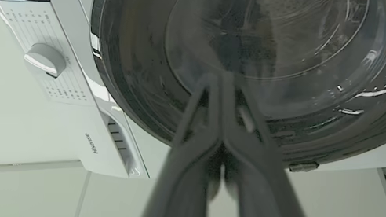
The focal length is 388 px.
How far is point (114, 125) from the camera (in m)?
0.639
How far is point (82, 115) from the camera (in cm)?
63.5
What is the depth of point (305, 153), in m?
0.630
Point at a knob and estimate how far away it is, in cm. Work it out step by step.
Location: (45, 59)
Opposite edges: (30, 48), (64, 69)
Apparent size = sqrt((64 - 30)**2 + (69 - 48)**2) = 40 px
Real size ~ 5.4 cm
Distance from the camera = focal length * real size / apparent size = 388 * 5.4 / 40 = 52.4 cm
